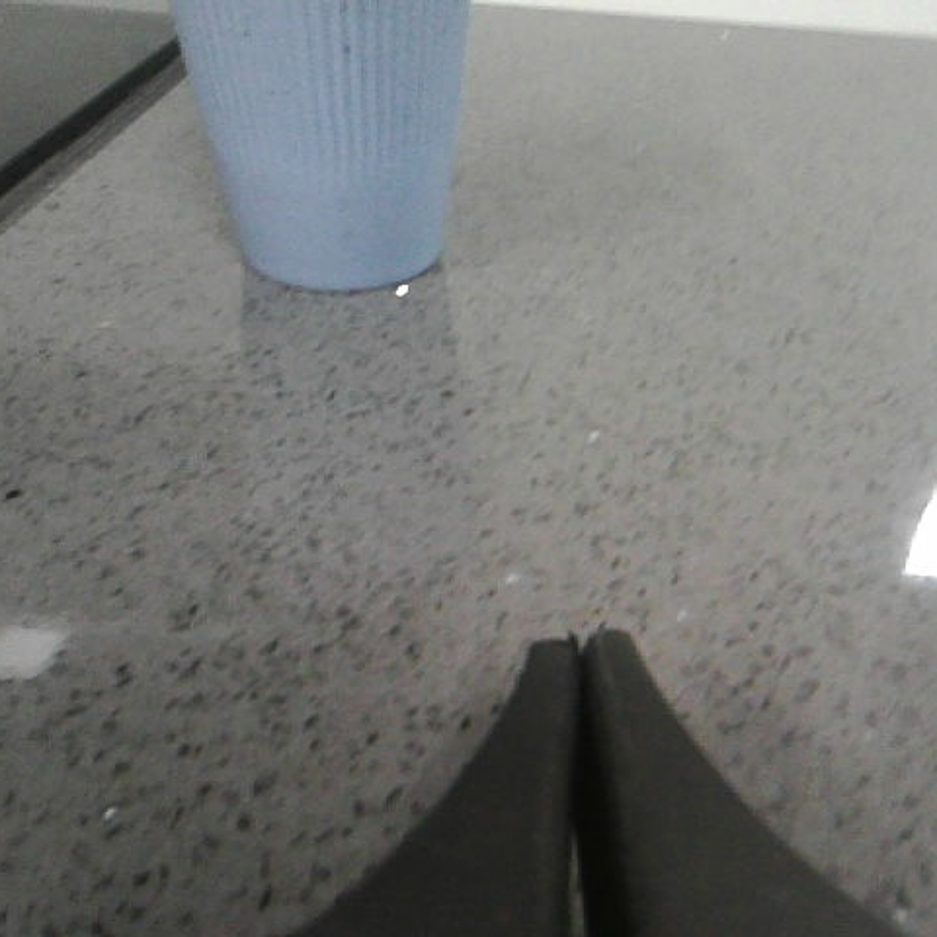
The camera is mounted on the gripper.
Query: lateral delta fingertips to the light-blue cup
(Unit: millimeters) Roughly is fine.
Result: left 58
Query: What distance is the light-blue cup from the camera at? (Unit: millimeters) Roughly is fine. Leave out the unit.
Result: 220
